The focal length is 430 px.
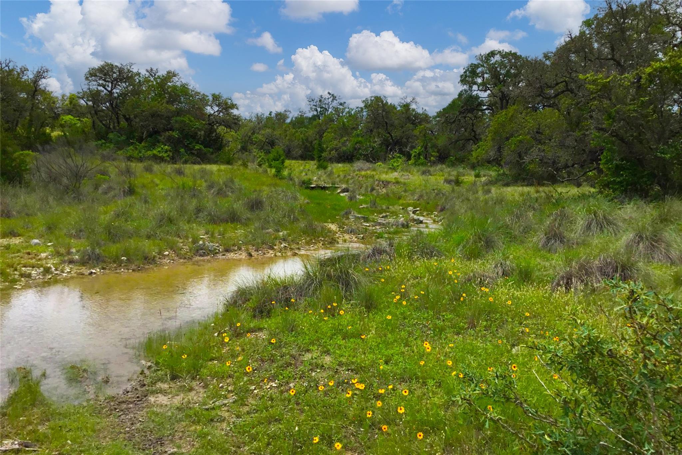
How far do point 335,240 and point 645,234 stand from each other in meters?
8.70

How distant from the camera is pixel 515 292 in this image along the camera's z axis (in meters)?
6.96

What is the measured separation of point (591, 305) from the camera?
19.1 ft

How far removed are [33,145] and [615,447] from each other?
30.1 metres

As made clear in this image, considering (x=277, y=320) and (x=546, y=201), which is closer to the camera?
(x=277, y=320)

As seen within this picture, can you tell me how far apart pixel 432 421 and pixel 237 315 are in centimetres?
392

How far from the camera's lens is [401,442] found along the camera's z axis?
3.84 meters

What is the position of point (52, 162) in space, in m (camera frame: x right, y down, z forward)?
(-12.22, -2.77, 18.08)

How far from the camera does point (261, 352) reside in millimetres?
5660

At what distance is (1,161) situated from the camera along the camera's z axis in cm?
1573

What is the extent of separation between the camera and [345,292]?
750cm

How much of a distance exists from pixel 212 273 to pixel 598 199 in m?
10.8

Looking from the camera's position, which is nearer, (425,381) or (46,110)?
(425,381)

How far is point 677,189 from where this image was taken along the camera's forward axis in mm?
11656

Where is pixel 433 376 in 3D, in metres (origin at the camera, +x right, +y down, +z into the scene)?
(1.03, 1.66, 4.75)

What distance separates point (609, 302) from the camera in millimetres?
6273

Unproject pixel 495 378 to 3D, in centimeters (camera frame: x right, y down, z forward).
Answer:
(111, 109, 307)

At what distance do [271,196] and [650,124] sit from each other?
518 inches

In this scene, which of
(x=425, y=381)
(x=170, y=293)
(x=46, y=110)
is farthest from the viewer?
(x=46, y=110)

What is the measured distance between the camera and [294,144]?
4991 centimetres

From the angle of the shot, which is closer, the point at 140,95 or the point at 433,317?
the point at 433,317

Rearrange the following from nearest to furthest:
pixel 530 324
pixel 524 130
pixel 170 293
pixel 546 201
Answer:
pixel 530 324 → pixel 170 293 → pixel 546 201 → pixel 524 130

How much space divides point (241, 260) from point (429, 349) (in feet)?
26.3
